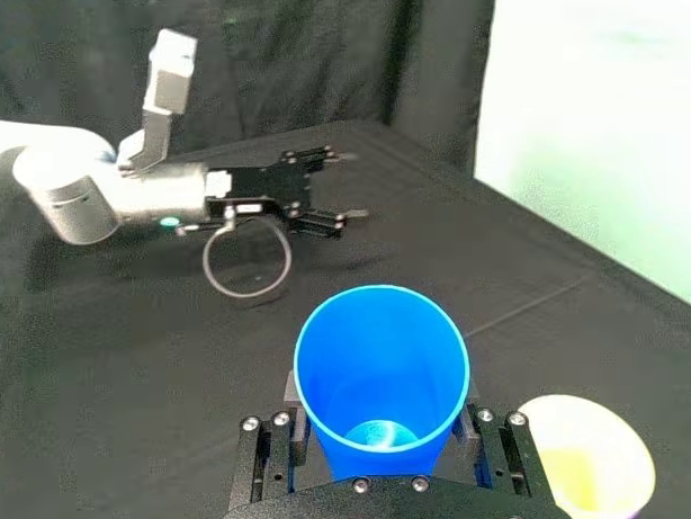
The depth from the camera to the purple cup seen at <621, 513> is 196 mm.
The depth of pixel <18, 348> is 420 mm.
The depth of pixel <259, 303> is 456 mm.
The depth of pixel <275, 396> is 362 mm.
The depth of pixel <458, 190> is 630 mm.
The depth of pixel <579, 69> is 748 mm.
